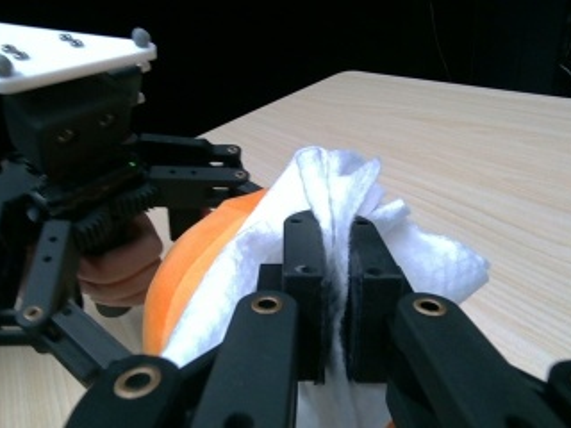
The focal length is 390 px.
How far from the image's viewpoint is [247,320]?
0.065 m

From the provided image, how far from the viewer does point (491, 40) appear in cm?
140.7

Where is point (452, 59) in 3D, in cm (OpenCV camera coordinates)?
(62.6, -57.9, 144.5)

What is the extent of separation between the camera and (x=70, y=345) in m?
0.130

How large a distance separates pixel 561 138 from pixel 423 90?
208mm

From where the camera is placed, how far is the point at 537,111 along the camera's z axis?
0.411 m

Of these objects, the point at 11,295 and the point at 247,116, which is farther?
the point at 247,116

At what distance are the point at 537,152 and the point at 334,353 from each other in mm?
356

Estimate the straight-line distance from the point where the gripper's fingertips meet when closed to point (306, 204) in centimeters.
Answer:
1.0

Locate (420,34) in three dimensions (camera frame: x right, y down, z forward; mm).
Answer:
(457, -609, 1308)

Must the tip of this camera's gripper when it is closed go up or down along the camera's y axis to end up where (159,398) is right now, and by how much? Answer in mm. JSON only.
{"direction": "down", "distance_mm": 18}

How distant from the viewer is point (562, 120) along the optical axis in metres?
0.387

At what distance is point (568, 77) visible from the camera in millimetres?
1452

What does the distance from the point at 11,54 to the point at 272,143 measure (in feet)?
1.166

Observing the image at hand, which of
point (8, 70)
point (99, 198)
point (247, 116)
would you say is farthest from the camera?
point (247, 116)

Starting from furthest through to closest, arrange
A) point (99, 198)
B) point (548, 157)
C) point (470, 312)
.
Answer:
1. point (548, 157)
2. point (470, 312)
3. point (99, 198)

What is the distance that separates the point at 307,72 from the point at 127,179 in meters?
0.902

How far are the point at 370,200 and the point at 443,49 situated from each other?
1.514m

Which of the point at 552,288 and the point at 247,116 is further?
the point at 247,116

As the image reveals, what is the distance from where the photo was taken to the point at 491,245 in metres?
0.269

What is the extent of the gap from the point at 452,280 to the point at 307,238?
44 millimetres

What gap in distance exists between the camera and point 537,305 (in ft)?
0.732

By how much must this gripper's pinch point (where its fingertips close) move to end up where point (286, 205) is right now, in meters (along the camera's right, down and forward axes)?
(-0.009, -0.009, 0.006)

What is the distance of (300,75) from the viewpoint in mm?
994

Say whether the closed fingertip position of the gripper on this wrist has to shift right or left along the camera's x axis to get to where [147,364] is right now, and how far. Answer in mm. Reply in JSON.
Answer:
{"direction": "left", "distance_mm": 30}

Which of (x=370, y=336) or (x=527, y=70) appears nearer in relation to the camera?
(x=370, y=336)

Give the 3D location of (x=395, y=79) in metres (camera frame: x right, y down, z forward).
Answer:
(0.168, -0.206, 0.591)
